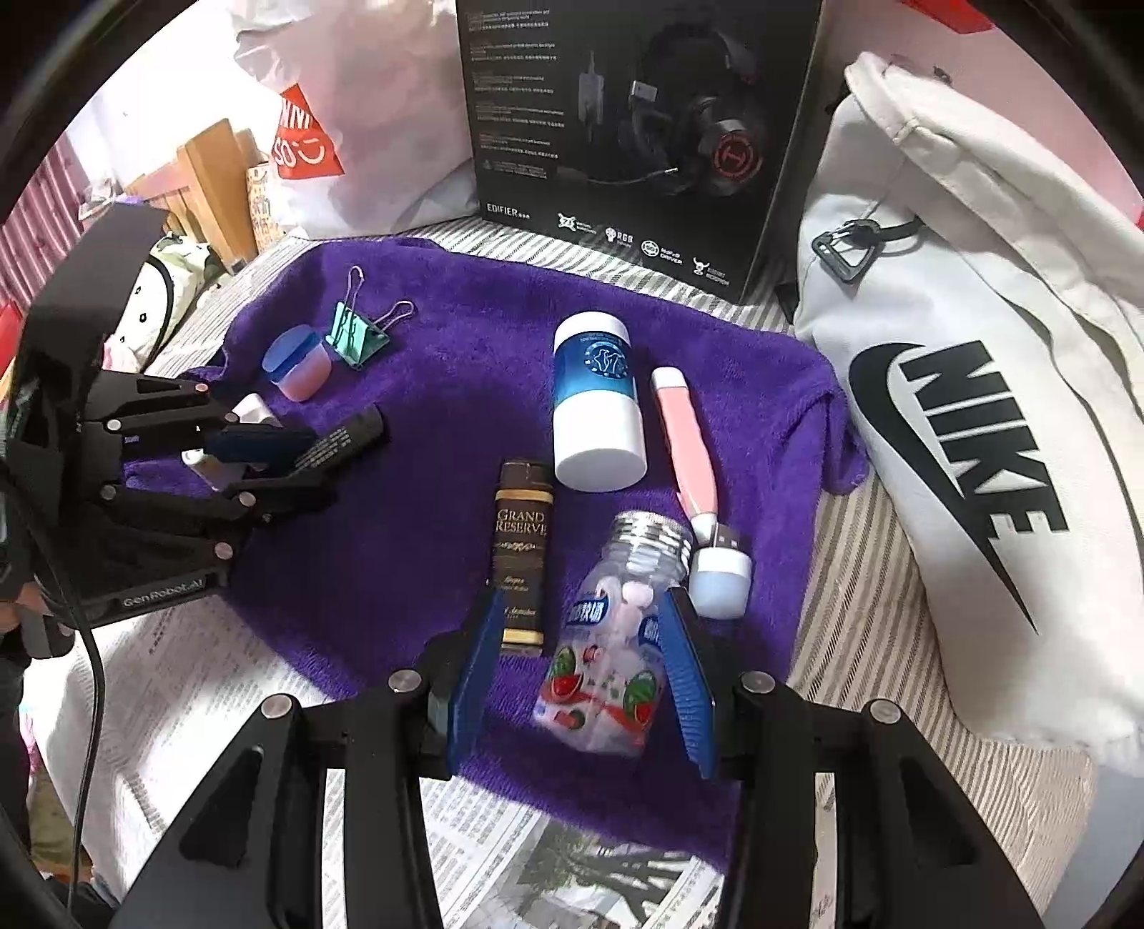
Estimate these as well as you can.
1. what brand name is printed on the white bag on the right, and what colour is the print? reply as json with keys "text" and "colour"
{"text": "NIKE", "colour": "black"}
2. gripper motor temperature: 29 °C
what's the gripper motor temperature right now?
29 °c
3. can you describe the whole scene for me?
a purple towel is spread over a surface with striped fabric and newspaper, and it holds small items like a white bottle, a clear jar with a metal lid and a binder clip. a black box with headphones pictured on it and some bags stand around the back and right. black gripper jaws with blue pads reach in from the bottom, and another gripper is on the left.
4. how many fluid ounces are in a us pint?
there are 16 us fluid ounces in a us pint.
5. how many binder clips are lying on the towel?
just one
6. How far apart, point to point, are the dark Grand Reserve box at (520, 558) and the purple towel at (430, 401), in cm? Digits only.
9.9
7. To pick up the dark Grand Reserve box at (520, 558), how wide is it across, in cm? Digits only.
2.1
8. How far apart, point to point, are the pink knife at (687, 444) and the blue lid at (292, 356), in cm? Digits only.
20.3
